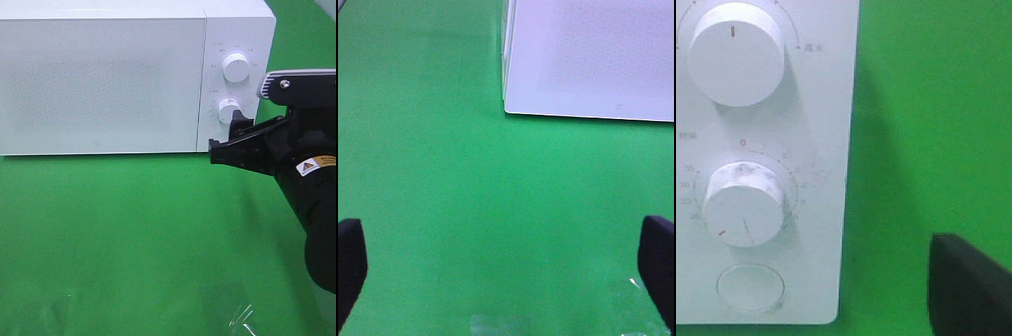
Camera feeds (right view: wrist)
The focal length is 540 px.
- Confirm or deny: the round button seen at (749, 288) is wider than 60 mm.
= no
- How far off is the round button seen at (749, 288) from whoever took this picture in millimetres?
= 283
